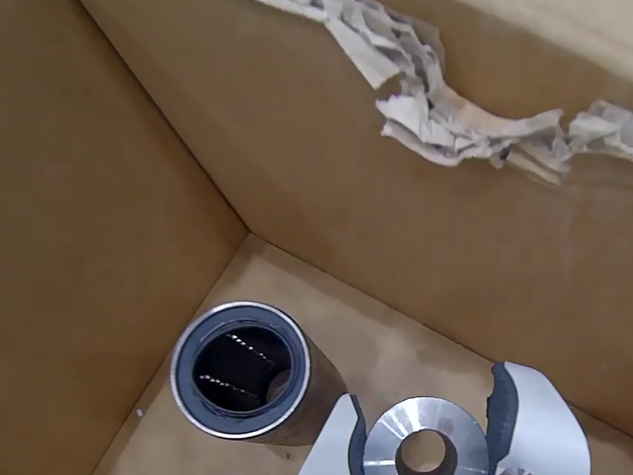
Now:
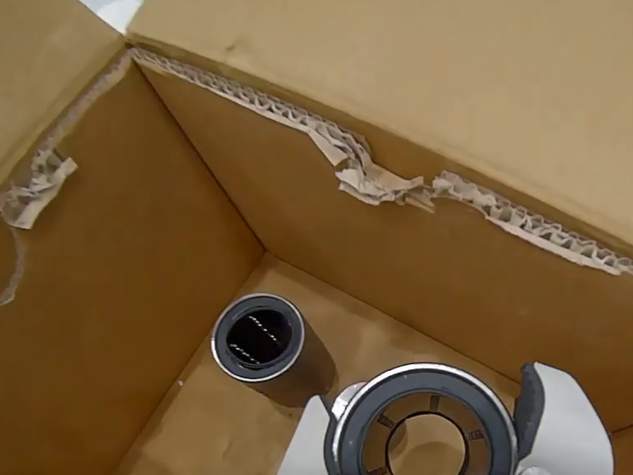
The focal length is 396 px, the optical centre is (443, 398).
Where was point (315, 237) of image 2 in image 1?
[321, 215]
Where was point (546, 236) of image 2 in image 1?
out of view
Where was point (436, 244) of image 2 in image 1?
[534, 236]
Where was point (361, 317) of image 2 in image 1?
[378, 322]
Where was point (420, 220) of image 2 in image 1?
[522, 193]
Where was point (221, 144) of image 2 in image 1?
[173, 65]
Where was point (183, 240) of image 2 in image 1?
[127, 220]
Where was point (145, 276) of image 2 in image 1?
[71, 275]
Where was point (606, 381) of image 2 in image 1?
out of view
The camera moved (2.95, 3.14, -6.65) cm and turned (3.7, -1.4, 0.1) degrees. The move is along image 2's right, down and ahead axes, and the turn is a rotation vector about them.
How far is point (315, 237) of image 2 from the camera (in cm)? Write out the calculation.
Match in image 1: (321, 215)
Lens distortion: small
With the camera's turn undone = (321, 215) rotated by (-3.7, 1.4, -0.1) degrees = (334, 247)
Shift in x = 334 - 315 = 19 px
Pixels from centre = 334 - 443 = -109 px
Depth = (focal length * move right - pixels from centre * move ahead) / shift = (396 * 2.95 - (-109) * (-6.65)) / 19 = (1168.2 - 724.85) / 19 = 443.35 / 19 = 23.3 cm
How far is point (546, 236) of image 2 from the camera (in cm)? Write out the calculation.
Match in image 1: out of view, so can't triangulate
Depth ≈ 13.5 cm
